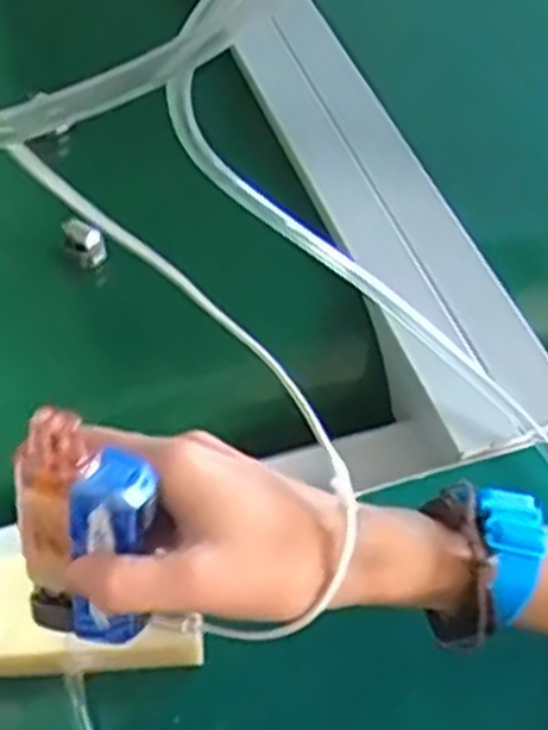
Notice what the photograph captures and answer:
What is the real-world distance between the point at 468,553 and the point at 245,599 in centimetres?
8.6

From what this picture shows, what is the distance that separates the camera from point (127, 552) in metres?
0.321

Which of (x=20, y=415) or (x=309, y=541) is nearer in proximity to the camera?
(x=309, y=541)

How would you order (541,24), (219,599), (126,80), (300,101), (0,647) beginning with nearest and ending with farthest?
(126,80) → (219,599) → (0,647) → (300,101) → (541,24)

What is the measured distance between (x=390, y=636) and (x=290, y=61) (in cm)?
47.2

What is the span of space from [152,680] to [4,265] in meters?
0.308

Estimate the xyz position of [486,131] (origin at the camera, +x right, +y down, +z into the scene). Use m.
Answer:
(0.250, -0.271, 1.099)

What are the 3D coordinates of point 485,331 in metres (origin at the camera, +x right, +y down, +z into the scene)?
(0.126, -0.019, 0.547)

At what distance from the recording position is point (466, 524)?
1.118 ft

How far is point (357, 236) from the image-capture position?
0.602 m

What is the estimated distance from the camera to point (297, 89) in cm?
69.7

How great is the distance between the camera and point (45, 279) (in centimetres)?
59.5

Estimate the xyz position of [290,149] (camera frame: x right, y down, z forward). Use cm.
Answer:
(1.2, -15.1, 66.3)

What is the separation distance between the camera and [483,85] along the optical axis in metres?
1.095

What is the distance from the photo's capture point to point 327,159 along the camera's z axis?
25.37 inches

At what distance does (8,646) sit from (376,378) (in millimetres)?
307

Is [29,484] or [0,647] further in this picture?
[0,647]

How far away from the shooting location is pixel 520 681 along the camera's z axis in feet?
1.301

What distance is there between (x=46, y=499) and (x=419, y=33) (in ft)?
3.347

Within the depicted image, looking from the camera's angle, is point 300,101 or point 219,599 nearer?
point 219,599

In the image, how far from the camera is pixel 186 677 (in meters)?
0.403

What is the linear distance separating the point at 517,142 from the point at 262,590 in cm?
86.1

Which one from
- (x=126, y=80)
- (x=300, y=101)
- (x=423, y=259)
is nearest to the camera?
(x=126, y=80)
